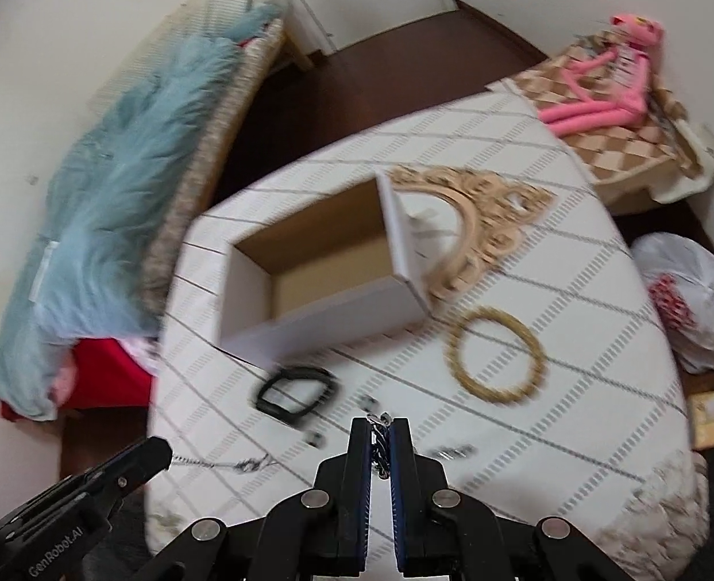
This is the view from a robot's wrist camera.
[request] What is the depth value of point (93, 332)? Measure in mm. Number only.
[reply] 500
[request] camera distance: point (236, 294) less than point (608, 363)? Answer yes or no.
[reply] no
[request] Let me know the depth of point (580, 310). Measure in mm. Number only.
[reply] 232
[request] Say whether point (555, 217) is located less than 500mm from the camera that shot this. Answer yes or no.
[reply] yes
